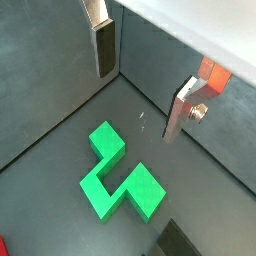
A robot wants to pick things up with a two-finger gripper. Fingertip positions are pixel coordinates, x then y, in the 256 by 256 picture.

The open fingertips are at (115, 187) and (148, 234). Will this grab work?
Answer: Yes

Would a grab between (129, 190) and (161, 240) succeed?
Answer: No

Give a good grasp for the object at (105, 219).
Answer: [[86, 211], [109, 186]]

